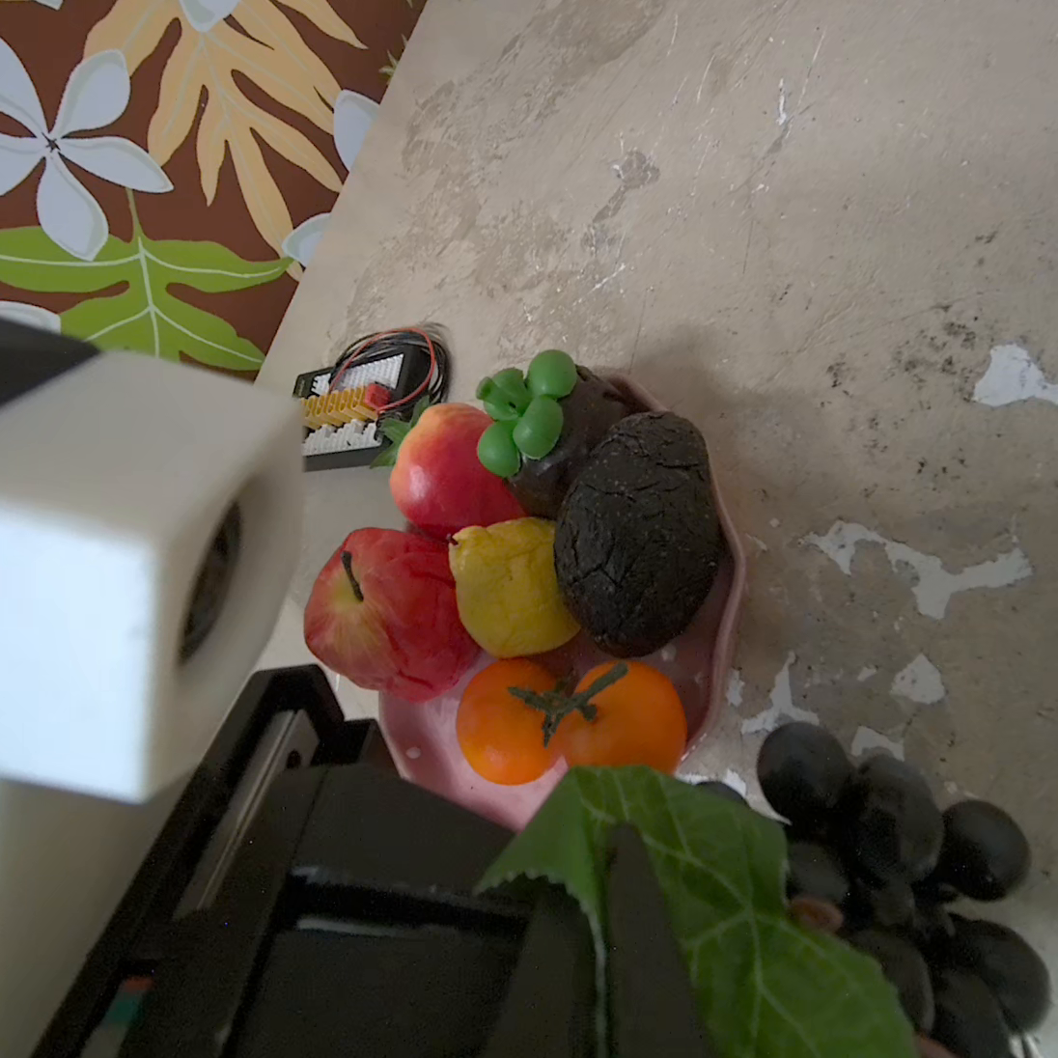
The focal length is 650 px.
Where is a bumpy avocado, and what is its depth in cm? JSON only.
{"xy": [636, 519], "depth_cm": 20.8}
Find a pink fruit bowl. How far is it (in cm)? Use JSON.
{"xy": [694, 660], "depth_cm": 24.0}
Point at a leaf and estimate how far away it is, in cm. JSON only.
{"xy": [778, 990], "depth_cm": 8.4}
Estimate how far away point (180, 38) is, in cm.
51.4
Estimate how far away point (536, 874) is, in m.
0.084
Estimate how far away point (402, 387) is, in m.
0.397
